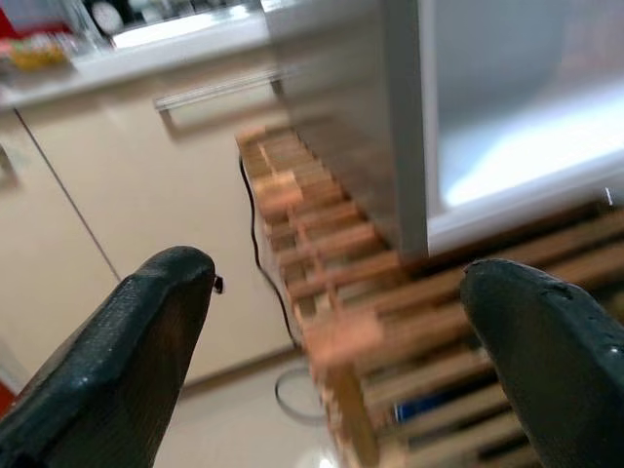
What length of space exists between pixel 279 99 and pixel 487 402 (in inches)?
20.26

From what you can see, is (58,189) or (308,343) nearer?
(308,343)

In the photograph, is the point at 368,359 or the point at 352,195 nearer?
the point at 368,359

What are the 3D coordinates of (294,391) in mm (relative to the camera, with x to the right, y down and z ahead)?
(-42, 379, 917)

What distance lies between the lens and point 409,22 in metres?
0.21

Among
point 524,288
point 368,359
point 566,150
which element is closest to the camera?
point 524,288

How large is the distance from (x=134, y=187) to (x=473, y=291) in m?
0.67

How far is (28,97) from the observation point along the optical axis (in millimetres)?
555

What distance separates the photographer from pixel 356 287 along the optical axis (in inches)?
12.04

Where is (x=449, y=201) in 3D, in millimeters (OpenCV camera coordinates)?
(102, -20, 297)

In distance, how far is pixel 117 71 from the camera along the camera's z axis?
56.9cm

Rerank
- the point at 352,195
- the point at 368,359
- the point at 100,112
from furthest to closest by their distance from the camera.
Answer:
the point at 100,112 > the point at 352,195 > the point at 368,359

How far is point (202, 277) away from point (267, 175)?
0.42m

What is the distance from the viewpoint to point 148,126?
0.62 meters

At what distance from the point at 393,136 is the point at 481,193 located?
99 mm

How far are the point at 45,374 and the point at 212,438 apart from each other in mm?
943

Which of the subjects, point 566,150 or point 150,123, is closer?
point 566,150

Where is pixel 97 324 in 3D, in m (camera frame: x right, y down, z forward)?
(-0.035, 0.015, 0.063)

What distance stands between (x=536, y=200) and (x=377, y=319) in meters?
0.15

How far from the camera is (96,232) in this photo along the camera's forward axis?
0.69 metres

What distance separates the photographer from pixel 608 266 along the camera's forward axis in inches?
11.00

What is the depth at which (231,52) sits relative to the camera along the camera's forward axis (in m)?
0.60

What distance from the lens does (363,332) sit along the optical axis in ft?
0.85
